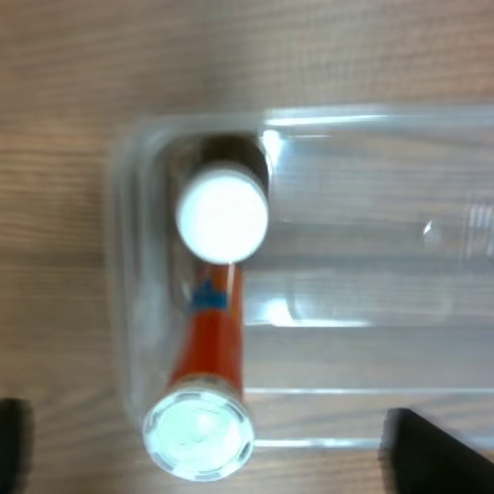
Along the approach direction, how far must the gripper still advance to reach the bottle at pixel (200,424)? Something like 36 mm.
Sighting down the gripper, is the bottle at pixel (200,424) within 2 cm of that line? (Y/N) N
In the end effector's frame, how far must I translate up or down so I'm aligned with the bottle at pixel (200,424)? Move the gripper 36 mm down.
